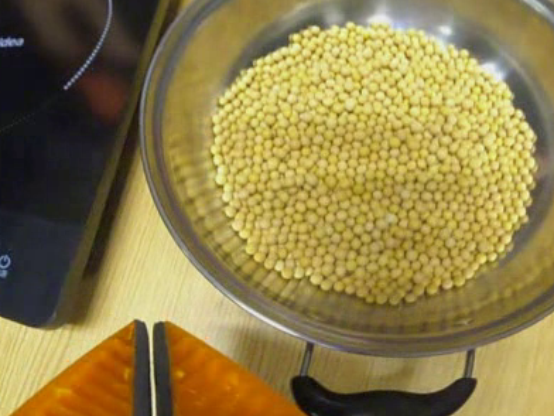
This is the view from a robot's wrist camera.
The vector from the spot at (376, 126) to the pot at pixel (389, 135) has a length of 1.0 centimetres.
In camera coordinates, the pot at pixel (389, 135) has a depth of 26.8 centimetres.
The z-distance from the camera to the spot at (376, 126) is 27.0 centimetres.
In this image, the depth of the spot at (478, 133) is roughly 26.4 centimetres.
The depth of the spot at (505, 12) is 25.0 centimetres.
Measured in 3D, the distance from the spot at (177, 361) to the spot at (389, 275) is 13.8 centimetres.
